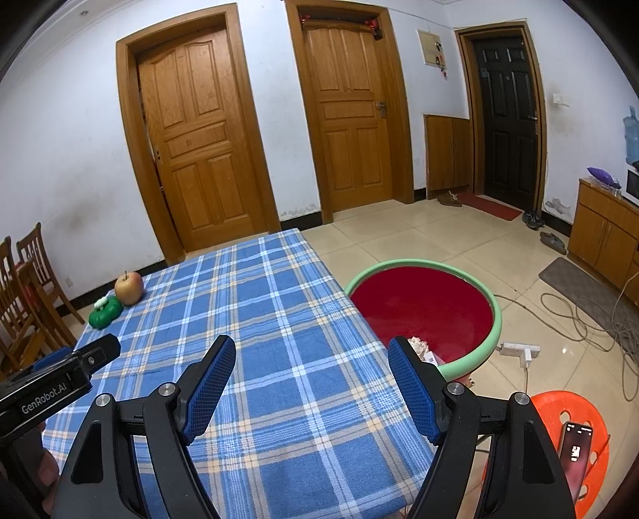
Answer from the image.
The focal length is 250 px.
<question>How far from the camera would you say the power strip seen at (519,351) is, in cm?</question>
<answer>67.0</answer>
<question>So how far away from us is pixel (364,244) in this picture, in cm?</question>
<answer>165.6</answer>
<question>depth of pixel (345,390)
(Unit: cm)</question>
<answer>22.0</answer>
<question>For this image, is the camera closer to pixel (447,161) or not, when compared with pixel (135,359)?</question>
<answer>No.</answer>
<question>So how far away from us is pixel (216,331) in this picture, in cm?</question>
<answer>32.1</answer>
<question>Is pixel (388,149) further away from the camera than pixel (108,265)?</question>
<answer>Yes.</answer>
